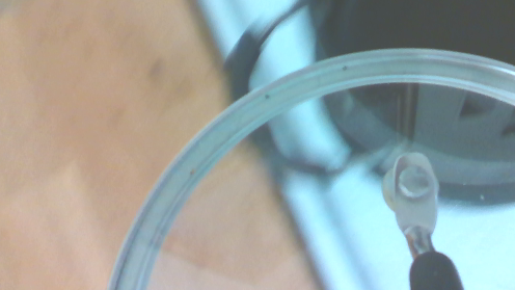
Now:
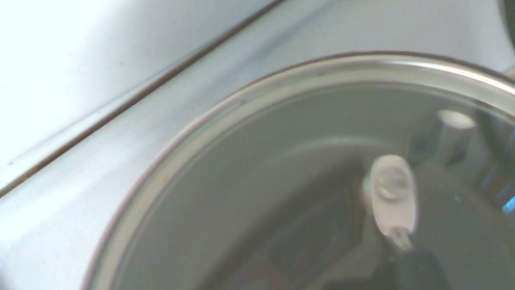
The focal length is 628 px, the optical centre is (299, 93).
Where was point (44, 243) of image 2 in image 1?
out of view
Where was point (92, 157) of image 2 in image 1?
out of view
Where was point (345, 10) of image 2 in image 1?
out of view
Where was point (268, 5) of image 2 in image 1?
out of view
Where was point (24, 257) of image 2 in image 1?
out of view
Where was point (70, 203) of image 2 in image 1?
out of view
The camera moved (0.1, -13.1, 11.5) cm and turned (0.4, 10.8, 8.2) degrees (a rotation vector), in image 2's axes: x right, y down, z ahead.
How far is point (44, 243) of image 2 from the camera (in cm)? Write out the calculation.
Same point in image 1: out of view, so can't triangulate
Estimated depth: about 27.4 cm
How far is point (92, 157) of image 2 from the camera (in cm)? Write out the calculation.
Same point in image 1: out of view, so can't triangulate
Estimated depth: about 27.9 cm
